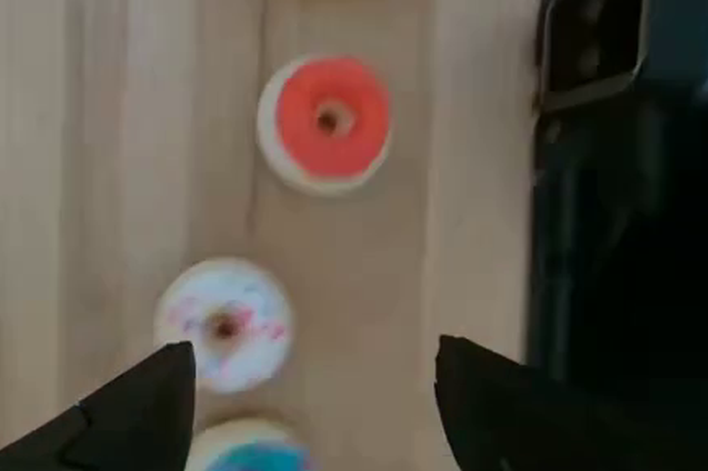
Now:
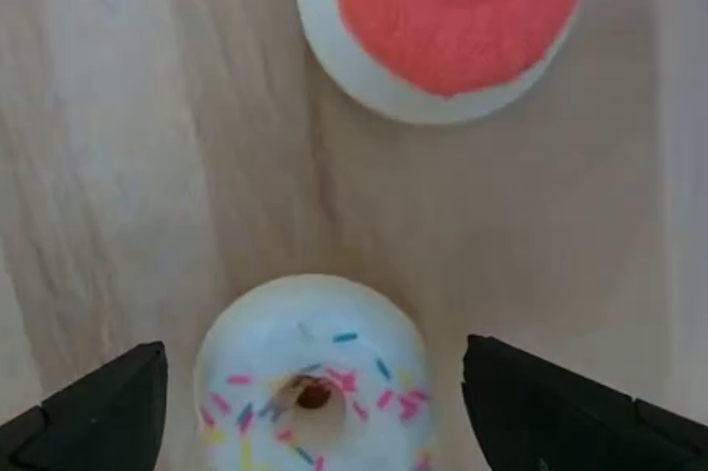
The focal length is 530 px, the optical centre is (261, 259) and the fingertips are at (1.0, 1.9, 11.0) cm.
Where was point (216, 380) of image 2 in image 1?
[174, 301]
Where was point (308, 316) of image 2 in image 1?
[232, 278]
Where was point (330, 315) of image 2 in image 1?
[243, 279]
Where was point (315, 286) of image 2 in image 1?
[238, 263]
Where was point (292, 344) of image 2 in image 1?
[221, 288]
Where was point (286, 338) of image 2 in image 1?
[217, 287]
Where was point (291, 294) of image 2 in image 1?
[224, 265]
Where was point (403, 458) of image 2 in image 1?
[267, 363]
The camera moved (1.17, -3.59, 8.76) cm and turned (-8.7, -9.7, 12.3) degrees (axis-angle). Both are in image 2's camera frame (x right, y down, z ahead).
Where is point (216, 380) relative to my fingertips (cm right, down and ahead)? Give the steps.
Match in image 1: (174, 301)
Lens distortion: small
With the camera's turn undone = (174, 301) rotated by (8.7, 9.7, -12.3) degrees = (266, 229)
Parallax in y = 229 - 380 = -151 px
Pixels from centre = 229 - 259 = -30 px
Depth = (focal length * move down - pixels from centre * move ahead) / parallax = (530 * (-3.59) - (-30) * 8.76) / (-151) = (-1902.7 - (-262.8)) / (-151) = -1639.9 / (-151) = 10.9 cm
Right of the camera = (x - centre x) * depth / focal length = (216 - 261) * 10.9 / 530 = -0.9 cm
Down from the camera = (y - centre y) * depth / focal length = (380 - 259) * 10.9 / 530 = 2.5 cm
From the fingertips = (right, down, depth) - fingertips = (-0.9, 2.5, 10.9) - (1.0, 1.9, 11.0) = (-1.9, 0.6, -0.1) cm
Between the fingers? yes
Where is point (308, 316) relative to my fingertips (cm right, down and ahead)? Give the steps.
Match in image 1: (232, 278)
Lens distortion: small
With the camera's turn undone = (232, 278) rotated by (8.7, 9.7, -12.3) degrees = (318, 194)
Parallax in y = 194 - 316 = -122 px
Pixels from centre = 194 - 259 = -65 px
Depth = (focal length * move down - pixels from centre * move ahead) / parallax = (530 * (-3.59) - (-65) * 8.76) / (-122) = (-1902.7 - (-569.4)) / (-122) = -1333.3 / (-122) = 10.9 cm
Right of the camera = (x - centre x) * depth / focal length = (308 - 261) * 10.9 / 530 = 1.0 cm
Down from the camera = (y - centre y) * depth / focal length = (316 - 259) * 10.9 / 530 = 1.2 cm
From the fingertips = (right, down, depth) - fingertips = (1.0, 1.2, 10.9) - (1.0, 1.9, 11.0) = (0.0, -0.7, -0.1) cm
Between the fingers? yes
